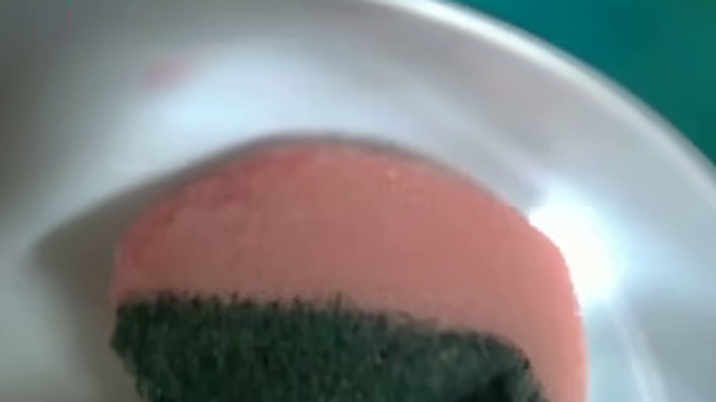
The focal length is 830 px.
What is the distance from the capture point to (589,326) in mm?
107

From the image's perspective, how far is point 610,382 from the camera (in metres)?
0.11

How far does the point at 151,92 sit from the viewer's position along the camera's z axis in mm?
80

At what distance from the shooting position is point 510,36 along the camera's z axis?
93mm

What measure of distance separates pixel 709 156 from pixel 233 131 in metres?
0.07

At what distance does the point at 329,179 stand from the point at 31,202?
0.03 meters

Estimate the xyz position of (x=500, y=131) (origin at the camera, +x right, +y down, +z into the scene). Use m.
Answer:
(0.016, -0.008, 0.092)

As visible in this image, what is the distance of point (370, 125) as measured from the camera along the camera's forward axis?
0.09 m

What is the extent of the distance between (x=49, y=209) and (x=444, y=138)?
42 millimetres

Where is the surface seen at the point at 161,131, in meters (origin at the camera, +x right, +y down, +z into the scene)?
(-0.020, -0.007, 0.083)

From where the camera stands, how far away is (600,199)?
0.328 feet

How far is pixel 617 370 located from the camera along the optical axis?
0.364 ft

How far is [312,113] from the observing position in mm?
86

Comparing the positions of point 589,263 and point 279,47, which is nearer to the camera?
point 279,47

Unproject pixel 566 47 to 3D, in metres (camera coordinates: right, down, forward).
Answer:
(0.024, -0.018, 0.098)

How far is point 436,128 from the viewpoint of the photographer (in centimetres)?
8.9

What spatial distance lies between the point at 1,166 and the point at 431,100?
0.04 metres

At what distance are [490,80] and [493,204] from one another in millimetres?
14
